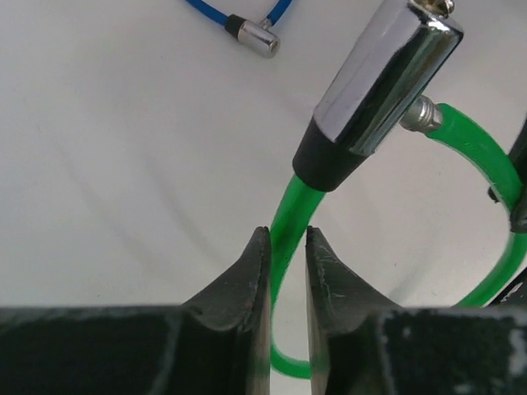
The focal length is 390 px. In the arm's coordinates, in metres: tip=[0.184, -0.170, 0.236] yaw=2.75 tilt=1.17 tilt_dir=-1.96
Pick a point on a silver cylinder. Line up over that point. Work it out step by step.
Silver cylinder: at (409, 39)
Spot straight below the gripper: (292, 233)
Gap right in the image ≈ 0.026 m
Gap up in the image ≈ 0.029 m
Image right, in the arm's axes = (cos(yaw), sin(yaw)) = (cos(2.75), sin(2.75)) = (-0.924, 0.382)
Image up, in the arm's axes = (-sin(yaw), cos(yaw)) = (-0.382, -0.924)
Move = gap right × image right + gap up × image up = 0.026 × (-0.924, 0.382) + 0.029 × (-0.382, -0.924) = (-0.035, -0.017) m
Goal = tip + move = (0.184, -0.170) + (-0.035, -0.017) = (0.149, -0.187) m
Distance to move = √((-0.035)² + (-0.017)²) = 0.039 m
Lined up to begin with (within 0.02 m)? 0.039 ≥ 0.02, so no
